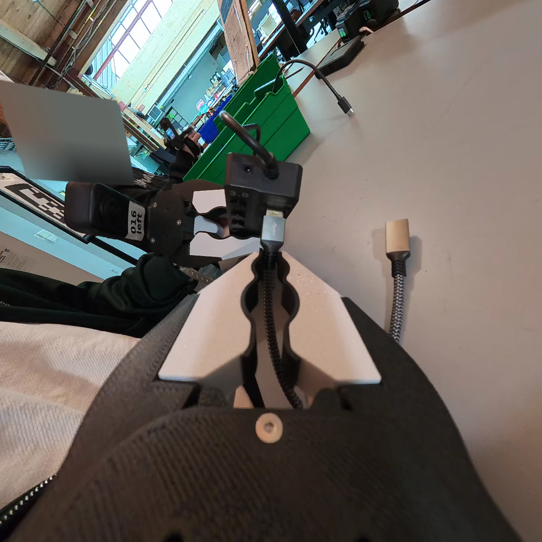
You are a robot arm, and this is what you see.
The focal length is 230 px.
What's the distance to the surface at (338, 286) from the camera position in inches? Leave out the unit. Answer: 8.0
Checking: how far is the surface at (338, 286) from the surface at (194, 280) in inches? Leave out the unit. Answer: 10.9
What's the spatial distance between the surface at (146, 365) and the surface at (313, 8) in inches? Leave out the unit. Answer: 123.7
At what distance from the camera does the surface at (146, 365) appear in inches? Leave out the unit. Answer: 2.6
Is the surface at (201, 308) or is the surface at (313, 8) the farther one from the camera? Answer: surface at (313, 8)
Need depth of the surface at (540, 512) from the camera. Give it in inches. Leave out the unit. Answer: 3.3
At what distance from the camera does the surface at (194, 280) appear in inches? Leave out the unit. Answer: 15.7
Let me know the depth of the surface at (215, 107). Give it in inches. Leave out the unit. Answer: 134.9
